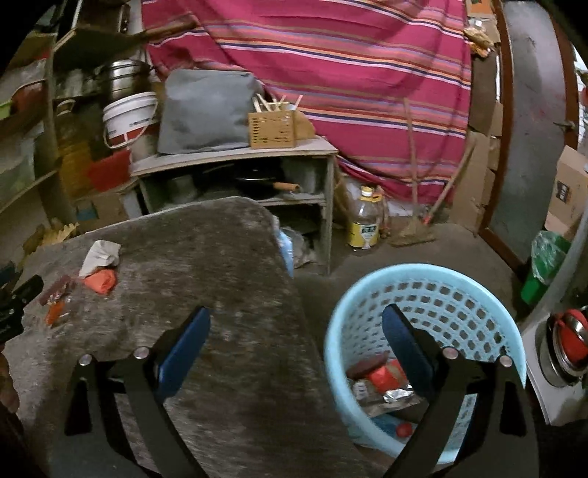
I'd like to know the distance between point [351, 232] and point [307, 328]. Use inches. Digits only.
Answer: 35.8
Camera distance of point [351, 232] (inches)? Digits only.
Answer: 42.9
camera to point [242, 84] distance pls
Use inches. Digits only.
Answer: 25.5
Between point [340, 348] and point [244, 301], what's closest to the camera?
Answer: point [340, 348]
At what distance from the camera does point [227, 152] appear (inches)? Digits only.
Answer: 29.1
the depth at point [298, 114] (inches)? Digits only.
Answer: 29.1
